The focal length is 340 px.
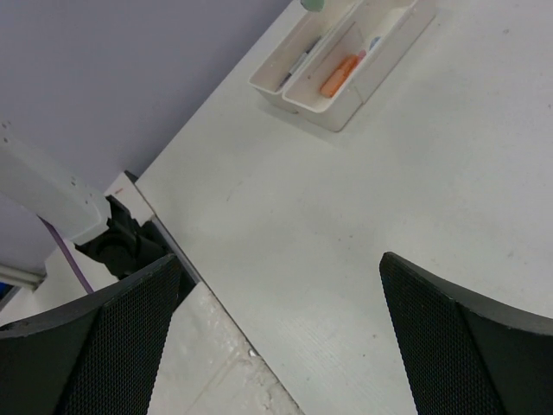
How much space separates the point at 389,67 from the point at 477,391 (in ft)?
1.709

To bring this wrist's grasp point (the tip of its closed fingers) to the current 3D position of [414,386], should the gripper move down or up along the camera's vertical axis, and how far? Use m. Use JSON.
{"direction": "down", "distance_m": 0.040}

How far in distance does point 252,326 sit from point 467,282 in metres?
0.259

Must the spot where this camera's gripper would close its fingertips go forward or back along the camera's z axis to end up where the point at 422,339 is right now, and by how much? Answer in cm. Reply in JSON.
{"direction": "back", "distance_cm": 4.4}

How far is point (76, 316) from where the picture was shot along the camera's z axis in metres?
0.082

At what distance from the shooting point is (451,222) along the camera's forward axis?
0.379 meters

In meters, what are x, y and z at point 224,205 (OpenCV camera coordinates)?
(-0.099, -0.012, 0.568)

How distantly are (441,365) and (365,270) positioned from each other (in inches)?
12.43

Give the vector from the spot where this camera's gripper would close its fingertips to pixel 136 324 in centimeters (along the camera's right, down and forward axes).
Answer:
(-4.4, 1.7, -4.5)

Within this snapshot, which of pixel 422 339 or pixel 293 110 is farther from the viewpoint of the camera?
pixel 293 110

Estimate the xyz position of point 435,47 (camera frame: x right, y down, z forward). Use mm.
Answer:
(226, -244, 498)

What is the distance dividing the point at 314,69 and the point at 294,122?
89mm

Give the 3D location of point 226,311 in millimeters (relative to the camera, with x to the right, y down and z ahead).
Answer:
(-79, 139, 477)

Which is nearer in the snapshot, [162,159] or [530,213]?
[530,213]

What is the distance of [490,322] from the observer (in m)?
0.074

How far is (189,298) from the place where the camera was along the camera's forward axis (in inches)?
19.98

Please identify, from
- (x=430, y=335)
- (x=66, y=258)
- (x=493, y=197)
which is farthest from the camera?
(x=66, y=258)

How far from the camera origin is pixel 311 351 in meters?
0.392

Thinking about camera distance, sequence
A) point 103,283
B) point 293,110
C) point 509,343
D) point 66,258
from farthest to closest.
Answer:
point 66,258 → point 103,283 → point 293,110 → point 509,343

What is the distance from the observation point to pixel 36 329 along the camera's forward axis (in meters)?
0.072

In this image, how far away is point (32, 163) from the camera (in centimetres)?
35.9

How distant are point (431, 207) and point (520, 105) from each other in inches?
6.43

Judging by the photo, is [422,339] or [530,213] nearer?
[422,339]

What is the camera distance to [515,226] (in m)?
0.346

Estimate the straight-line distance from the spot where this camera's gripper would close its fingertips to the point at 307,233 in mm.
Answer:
317

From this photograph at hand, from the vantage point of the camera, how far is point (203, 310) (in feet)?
1.600

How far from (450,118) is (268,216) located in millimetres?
282
